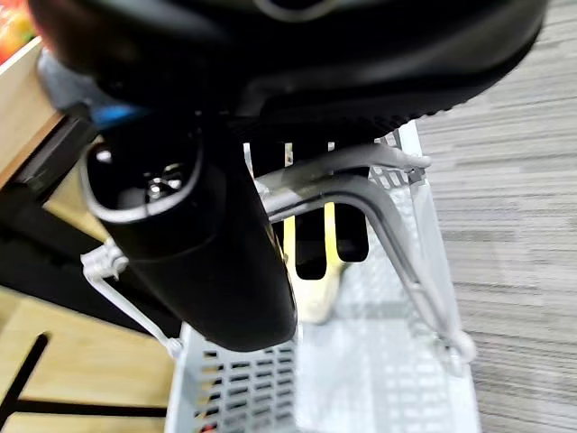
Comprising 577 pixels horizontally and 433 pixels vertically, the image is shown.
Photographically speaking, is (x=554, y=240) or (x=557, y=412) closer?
(x=557, y=412)

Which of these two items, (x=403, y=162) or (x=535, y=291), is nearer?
(x=403, y=162)

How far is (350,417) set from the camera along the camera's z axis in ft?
1.076

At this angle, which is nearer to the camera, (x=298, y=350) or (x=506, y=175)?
(x=298, y=350)

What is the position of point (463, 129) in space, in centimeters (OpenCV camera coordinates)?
(52.6, -28.6, 81.6)

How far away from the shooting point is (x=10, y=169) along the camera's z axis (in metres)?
0.273

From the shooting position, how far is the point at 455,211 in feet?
2.248

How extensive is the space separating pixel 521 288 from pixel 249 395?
564 millimetres

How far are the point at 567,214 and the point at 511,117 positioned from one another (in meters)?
0.344

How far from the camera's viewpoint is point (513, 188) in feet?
2.172

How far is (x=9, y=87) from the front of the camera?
0.273 metres

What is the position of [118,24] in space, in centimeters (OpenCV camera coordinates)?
(-2.4, -2.8, 3.8)

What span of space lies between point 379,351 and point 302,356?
4.15 inches

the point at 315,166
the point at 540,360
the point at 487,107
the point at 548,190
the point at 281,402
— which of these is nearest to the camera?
the point at 315,166

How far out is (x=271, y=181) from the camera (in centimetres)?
9.5

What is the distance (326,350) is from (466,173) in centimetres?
63.8

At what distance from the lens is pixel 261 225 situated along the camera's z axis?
0.067 meters

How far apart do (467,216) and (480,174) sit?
137 millimetres

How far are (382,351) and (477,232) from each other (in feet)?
1.501

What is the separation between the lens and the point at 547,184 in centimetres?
63.4

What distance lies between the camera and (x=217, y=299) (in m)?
0.068

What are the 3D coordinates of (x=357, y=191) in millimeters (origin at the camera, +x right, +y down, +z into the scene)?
(24, -12, 95)

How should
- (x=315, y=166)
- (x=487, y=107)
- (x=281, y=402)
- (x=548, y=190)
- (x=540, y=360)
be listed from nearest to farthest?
(x=315, y=166), (x=281, y=402), (x=540, y=360), (x=548, y=190), (x=487, y=107)
